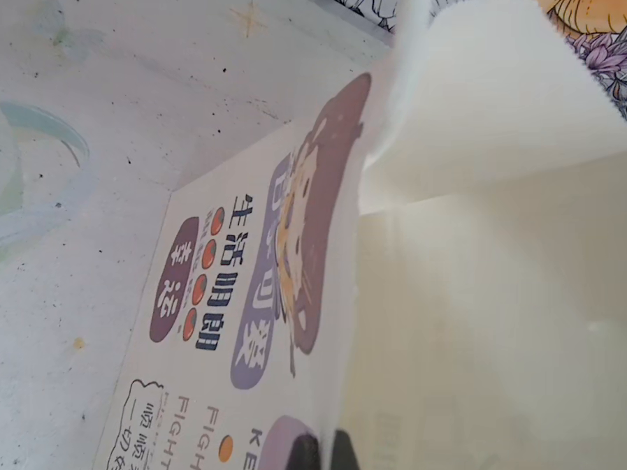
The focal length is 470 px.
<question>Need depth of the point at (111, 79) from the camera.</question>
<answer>approximately 31.8cm</answer>
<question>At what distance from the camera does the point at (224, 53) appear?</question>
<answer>approximately 36.1cm</answer>
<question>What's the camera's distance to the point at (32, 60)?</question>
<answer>approximately 29.4cm</answer>
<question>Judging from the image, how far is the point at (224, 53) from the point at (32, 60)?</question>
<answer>approximately 13.0cm</answer>
